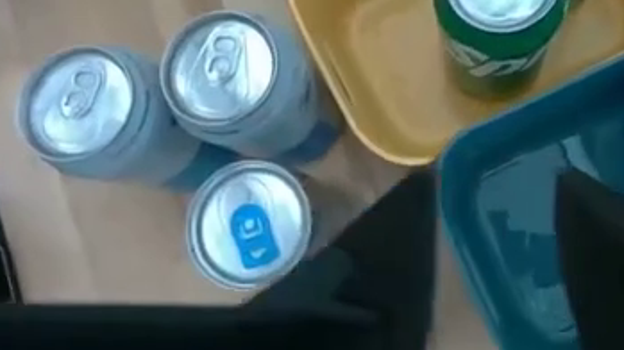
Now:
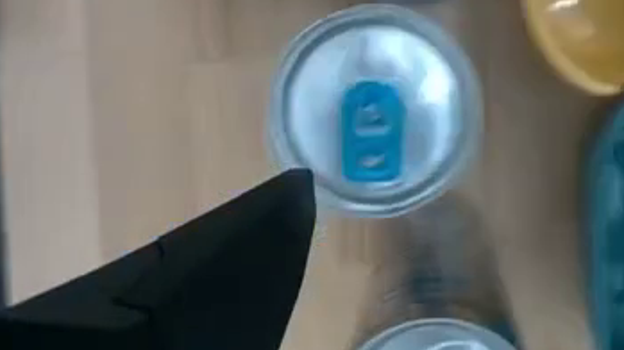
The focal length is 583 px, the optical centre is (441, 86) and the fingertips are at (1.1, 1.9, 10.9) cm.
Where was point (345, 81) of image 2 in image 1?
[228, 212]
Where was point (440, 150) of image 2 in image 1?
[296, 230]
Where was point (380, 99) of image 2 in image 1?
[251, 215]
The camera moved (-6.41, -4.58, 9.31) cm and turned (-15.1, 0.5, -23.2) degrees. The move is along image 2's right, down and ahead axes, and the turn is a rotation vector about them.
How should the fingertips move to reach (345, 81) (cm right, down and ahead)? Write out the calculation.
Match in image 1: (228, 212)
Lens distortion: small
Corrected for the turn = (228, 212) rotated by (15.1, -0.5, 23.2) degrees = (221, -34)
Shift in x = 221 - 345 = -124 px
Pixels from centre = 221 - 441 = -220 px
Depth = (focal length * move right - pixels from centre * move ahead) / shift = (583 * (-6.41) - (-220) * 9.31) / (-124) = (-3737.03 - (-2048.2)) / (-124) = -1688.83 / (-124) = 13.6 cm
Right of the camera = (x - centre x) * depth / focal length = (345 - 441) * 13.6 / 583 = -2.2 cm
Down from the camera = (y - centre y) * depth / focal length = (81 - 86) * 13.6 / 583 = -0.1 cm
From the fingertips = (right, down, depth) - fingertips = (-2.2, -0.1, 13.6) - (1.1, 1.9, 10.9) = (-3.3, -2.0, 2.7) cm
Between the fingers? no
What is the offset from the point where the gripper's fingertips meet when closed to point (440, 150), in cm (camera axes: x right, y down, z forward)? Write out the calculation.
Match in image 1: (296, 230)
Lens distortion: small
Corrected for the turn = (296, 230) rotated by (15.1, -0.5, 23.2) degrees = (279, 9)
Shift in x = 279 - 440 = -161 px
Pixels from centre = 279 - 441 = -162 px
Depth = (focal length * move right - pixels from centre * move ahead) / shift = (583 * (-6.41) - (-162) * 9.31) / (-161) = (-3737.03 - (-1508.22)) / (-161) = -2228.81 / (-161) = 13.8 cm
Right of the camera = (x - centre x) * depth / focal length = (440 - 441) * 13.8 / 583 = 0.0 cm
Down from the camera = (y - centre y) * depth / focal length = (150 - 86) * 13.8 / 583 = 1.5 cm
From the fingertips = (right, down, depth) - fingertips = (0.0, 1.5, 13.8) - (1.1, 1.9, 10.9) = (-1.1, -0.4, 2.9) cm
Between the fingers? no
